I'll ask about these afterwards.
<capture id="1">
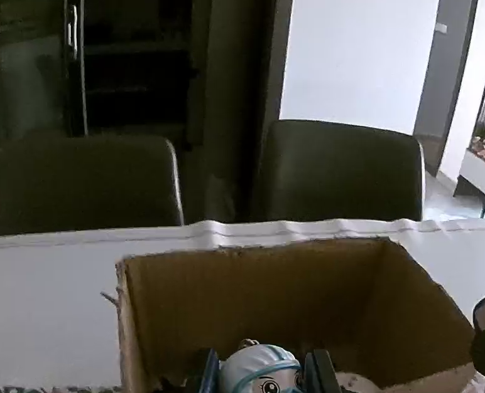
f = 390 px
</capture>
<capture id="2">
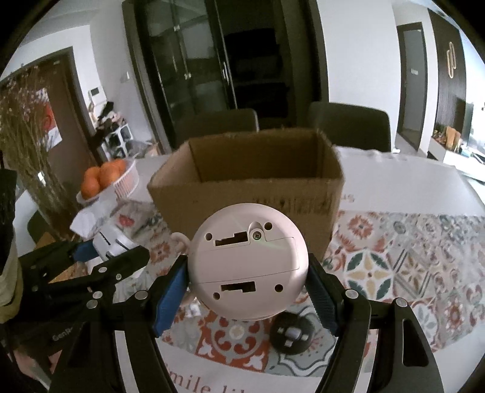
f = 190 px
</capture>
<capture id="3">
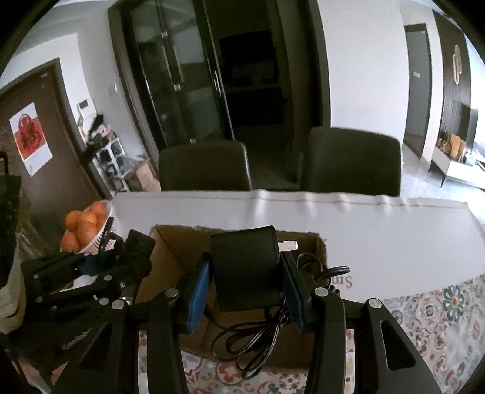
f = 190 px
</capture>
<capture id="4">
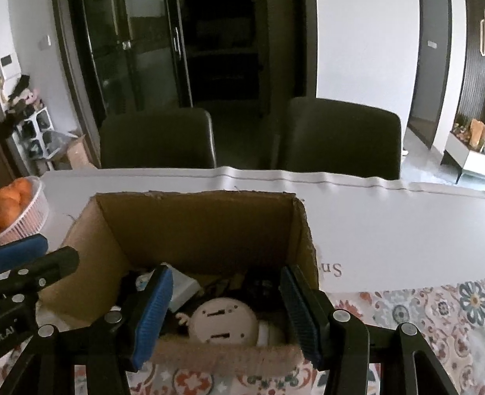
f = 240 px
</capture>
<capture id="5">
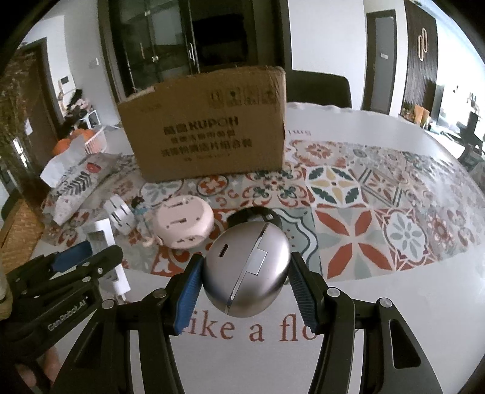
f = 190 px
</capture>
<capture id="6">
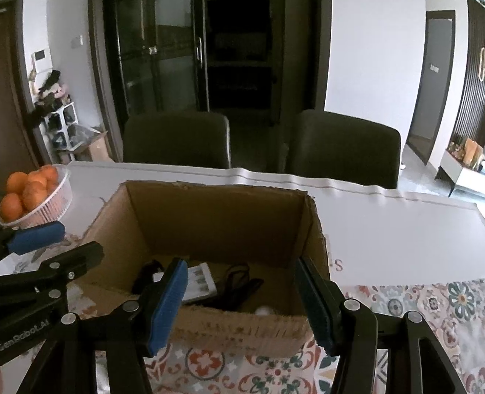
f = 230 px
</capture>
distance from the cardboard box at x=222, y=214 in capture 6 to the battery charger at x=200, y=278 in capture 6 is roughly 8.7 centimeters
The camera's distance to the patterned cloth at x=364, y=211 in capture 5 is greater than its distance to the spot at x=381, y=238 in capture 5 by 3.0 centimeters.
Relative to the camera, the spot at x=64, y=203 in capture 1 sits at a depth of 60.8 centimeters.
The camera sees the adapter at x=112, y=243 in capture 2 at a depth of 11.8 centimeters.
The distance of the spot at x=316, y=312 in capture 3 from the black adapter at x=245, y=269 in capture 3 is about 5.4 centimeters.
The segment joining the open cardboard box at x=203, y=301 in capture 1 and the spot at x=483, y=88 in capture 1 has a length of 281.0 centimeters.
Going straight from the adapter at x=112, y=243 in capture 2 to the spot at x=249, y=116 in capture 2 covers 62.2 centimeters.
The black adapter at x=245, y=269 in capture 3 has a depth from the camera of 11.0 centimeters.
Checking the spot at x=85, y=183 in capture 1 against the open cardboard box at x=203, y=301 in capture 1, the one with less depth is the open cardboard box at x=203, y=301 in capture 1.
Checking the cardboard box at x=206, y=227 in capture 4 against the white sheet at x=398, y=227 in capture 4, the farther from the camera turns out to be the white sheet.
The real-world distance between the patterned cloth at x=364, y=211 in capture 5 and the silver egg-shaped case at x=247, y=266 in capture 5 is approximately 19.5 centimeters.
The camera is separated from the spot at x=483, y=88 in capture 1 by 231.8 centimeters.
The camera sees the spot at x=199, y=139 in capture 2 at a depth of 30.5 centimeters.
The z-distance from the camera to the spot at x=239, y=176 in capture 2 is 34.6 centimeters.
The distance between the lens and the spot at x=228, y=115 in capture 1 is 161.7 centimeters.
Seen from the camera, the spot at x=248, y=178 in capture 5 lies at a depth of 27.6 centimeters.
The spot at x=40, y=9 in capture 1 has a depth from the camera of 115.7 centimeters.
